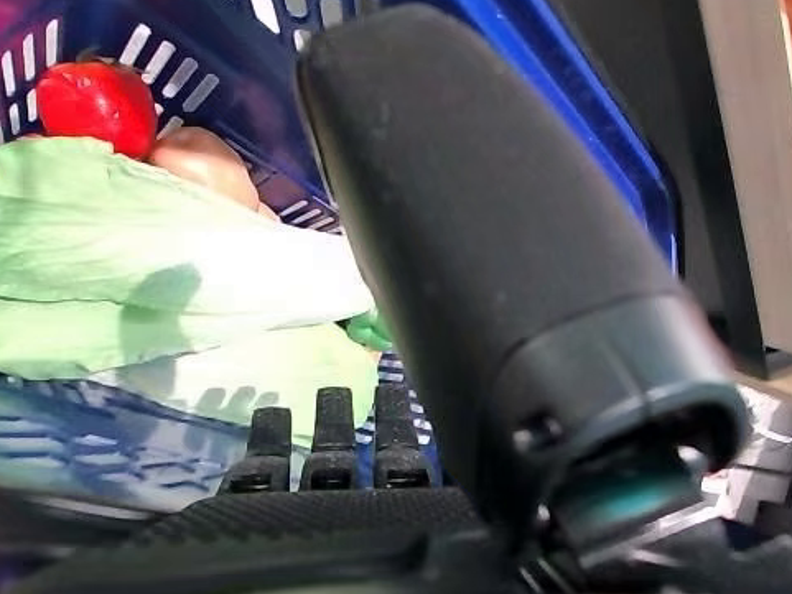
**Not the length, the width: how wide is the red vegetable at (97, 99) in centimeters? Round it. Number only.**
4

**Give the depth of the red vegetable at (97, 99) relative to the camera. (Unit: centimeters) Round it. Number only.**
30

